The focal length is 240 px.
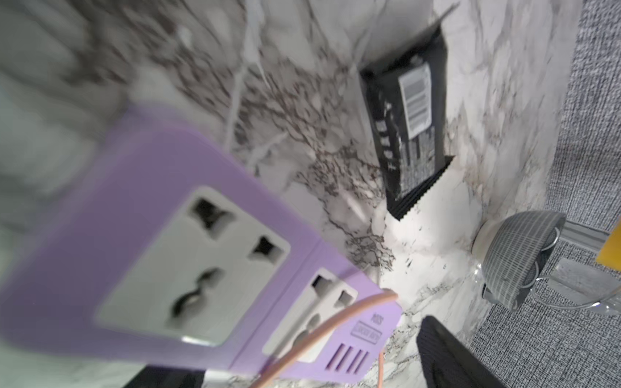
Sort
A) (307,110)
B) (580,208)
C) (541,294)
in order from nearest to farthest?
(307,110), (580,208), (541,294)

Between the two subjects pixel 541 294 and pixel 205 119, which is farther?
pixel 541 294

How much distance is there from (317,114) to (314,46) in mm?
22

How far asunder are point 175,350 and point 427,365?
3.17 inches

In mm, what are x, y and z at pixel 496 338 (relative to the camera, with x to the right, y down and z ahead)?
(450, 326, 591)

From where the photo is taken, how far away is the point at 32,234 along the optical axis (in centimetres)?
5.9

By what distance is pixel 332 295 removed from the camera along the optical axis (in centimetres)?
9.8

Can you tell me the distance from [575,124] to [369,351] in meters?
0.474

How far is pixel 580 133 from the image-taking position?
378 mm

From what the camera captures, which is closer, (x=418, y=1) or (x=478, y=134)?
(x=418, y=1)

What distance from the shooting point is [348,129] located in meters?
0.107

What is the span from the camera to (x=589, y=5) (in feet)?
0.830

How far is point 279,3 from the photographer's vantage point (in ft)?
0.239

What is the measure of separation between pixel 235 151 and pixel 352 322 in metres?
0.090

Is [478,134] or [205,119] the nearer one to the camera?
[205,119]

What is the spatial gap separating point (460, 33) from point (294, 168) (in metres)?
0.120

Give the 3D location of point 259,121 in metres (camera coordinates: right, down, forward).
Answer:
(-0.017, -0.023, 0.082)

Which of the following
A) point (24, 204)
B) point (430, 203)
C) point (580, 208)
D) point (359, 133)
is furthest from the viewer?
point (580, 208)

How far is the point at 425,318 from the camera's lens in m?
0.094

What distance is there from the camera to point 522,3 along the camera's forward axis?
163mm

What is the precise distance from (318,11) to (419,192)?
0.098 metres

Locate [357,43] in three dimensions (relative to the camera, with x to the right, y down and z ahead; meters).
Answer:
(0.018, -0.055, 0.094)

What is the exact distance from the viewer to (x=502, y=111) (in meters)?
0.205
